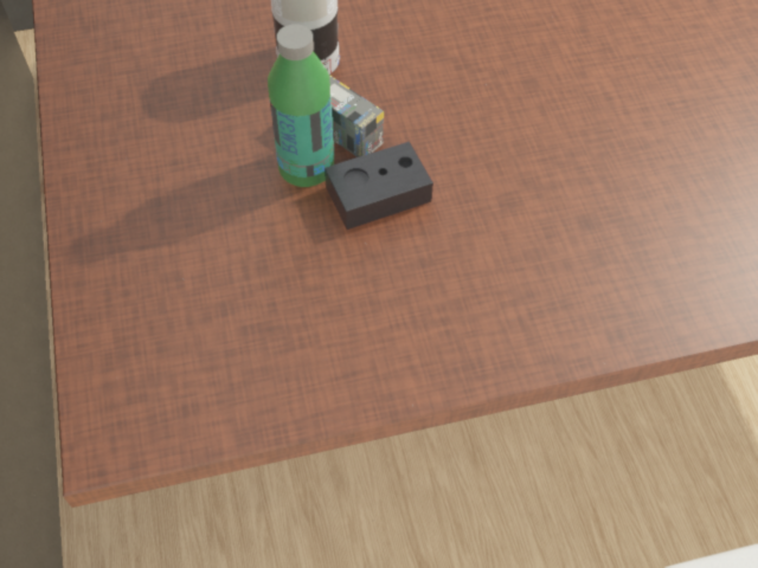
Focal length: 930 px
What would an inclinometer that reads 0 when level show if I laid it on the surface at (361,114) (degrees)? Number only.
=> 0
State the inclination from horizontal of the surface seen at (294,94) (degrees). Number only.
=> 66
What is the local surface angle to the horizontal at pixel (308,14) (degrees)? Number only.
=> 90
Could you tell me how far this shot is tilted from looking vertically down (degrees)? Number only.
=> 33
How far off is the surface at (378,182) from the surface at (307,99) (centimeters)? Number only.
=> 11
